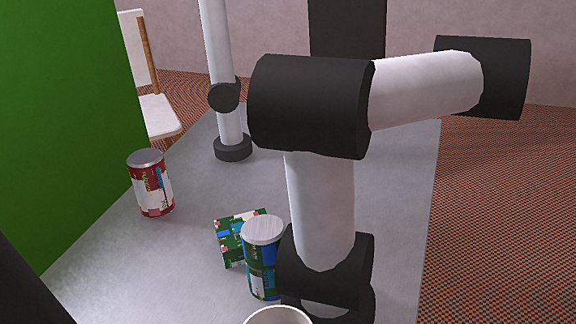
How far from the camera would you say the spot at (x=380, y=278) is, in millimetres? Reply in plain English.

The depth of the spot at (x=380, y=278) is 759 mm.

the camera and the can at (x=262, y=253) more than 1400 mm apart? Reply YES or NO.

NO

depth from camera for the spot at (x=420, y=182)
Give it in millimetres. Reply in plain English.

The spot at (x=420, y=182) sits 963 mm from the camera.

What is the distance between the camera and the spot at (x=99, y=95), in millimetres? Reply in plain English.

In this image, the depth of the spot at (x=99, y=95) is roughly 1300 mm.

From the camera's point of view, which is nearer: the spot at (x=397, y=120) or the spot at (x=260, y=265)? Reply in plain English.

Looking at the spot at (x=397, y=120) and the spot at (x=260, y=265), what sits nearer the lens is the spot at (x=397, y=120).

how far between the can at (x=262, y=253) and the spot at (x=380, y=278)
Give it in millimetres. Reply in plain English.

distance from the can at (x=262, y=253) to the spot at (x=380, y=278) is roughly 205 mm

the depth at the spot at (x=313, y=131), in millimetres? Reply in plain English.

The spot at (x=313, y=131) appears at a camera distance of 467 mm.

